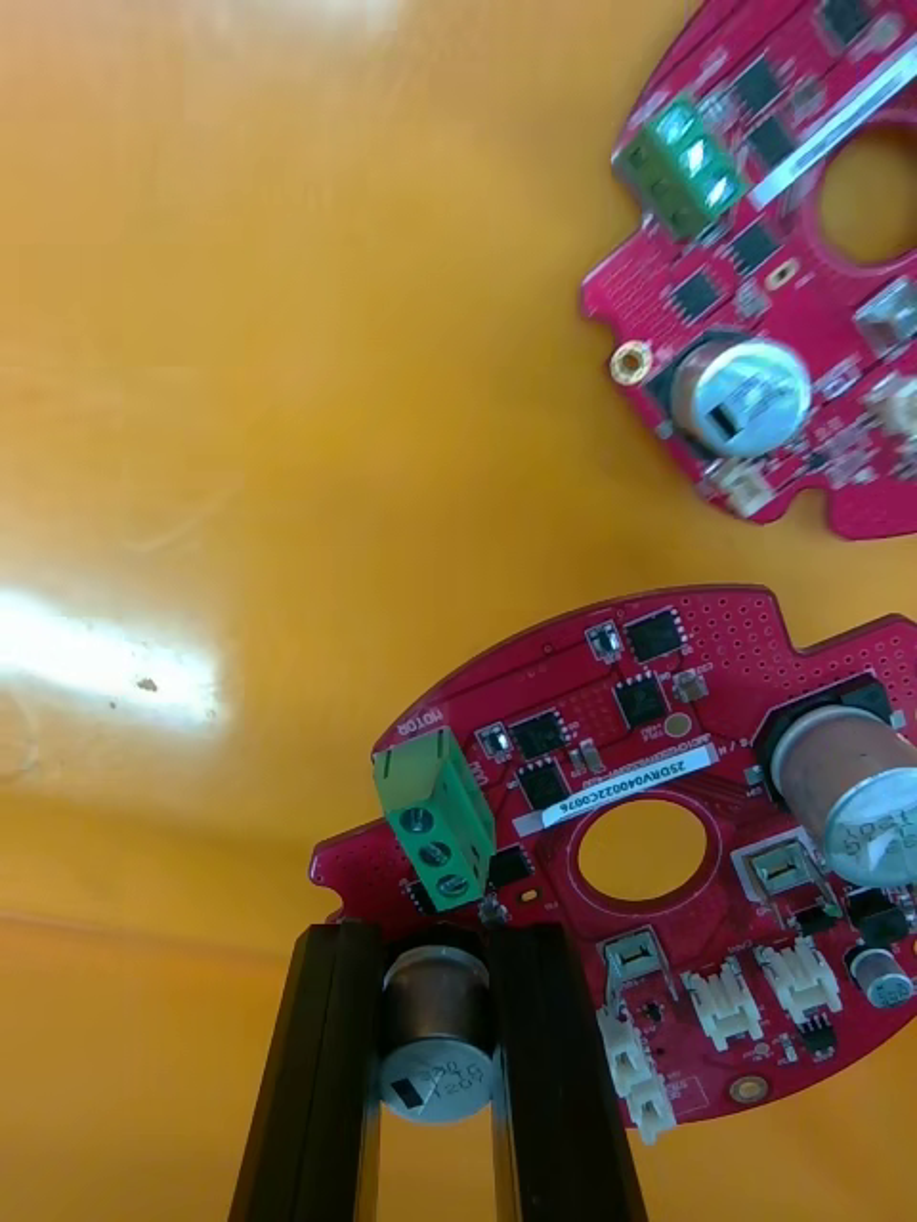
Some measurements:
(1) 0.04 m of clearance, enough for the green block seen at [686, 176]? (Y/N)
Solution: Y.
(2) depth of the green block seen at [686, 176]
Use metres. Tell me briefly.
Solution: The green block seen at [686, 176] sits about 0.098 m away.
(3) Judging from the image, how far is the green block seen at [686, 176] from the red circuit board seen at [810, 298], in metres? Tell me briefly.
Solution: I'd say 0.031 m.
